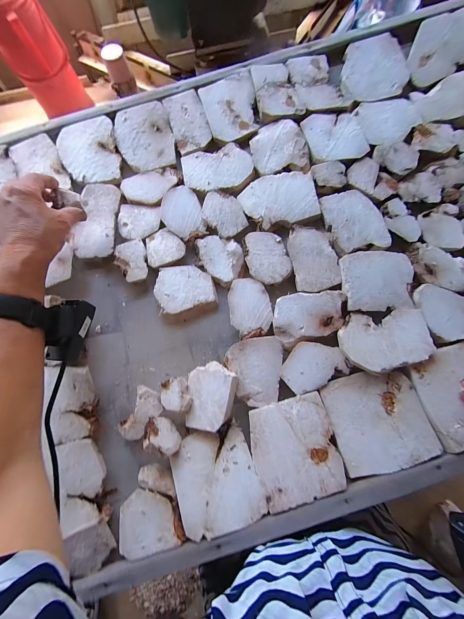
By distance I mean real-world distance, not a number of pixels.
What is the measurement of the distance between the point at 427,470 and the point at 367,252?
27.3 centimetres

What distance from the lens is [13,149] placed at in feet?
1.286

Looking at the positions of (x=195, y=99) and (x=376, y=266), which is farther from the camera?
(x=195, y=99)

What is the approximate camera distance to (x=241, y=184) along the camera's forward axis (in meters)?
0.381

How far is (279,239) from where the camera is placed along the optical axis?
0.347m

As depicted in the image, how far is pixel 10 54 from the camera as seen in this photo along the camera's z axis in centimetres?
65.5

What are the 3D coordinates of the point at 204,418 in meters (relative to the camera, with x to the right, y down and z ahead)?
(-0.034, 0.136, 0.295)

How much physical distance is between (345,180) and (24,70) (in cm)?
97.4

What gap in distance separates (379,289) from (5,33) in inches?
43.64

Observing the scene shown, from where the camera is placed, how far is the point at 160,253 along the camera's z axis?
362 millimetres

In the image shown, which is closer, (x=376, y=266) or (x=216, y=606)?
(x=216, y=606)

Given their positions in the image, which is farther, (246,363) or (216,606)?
(246,363)

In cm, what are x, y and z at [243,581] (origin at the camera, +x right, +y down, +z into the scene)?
(1.0, 23.8, 20.7)

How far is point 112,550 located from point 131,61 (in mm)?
1158

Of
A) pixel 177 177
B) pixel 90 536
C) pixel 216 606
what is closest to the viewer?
pixel 216 606

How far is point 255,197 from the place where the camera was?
364 millimetres

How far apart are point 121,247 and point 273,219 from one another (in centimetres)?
23.6

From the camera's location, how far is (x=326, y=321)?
1.029 ft

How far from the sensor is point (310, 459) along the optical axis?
0.914 feet

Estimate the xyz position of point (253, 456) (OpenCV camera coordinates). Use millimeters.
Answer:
(26, 178, 287)

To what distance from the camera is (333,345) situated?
311mm

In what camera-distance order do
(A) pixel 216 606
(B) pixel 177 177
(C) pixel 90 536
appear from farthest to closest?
(B) pixel 177 177 → (C) pixel 90 536 → (A) pixel 216 606

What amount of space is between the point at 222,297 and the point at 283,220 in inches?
5.74
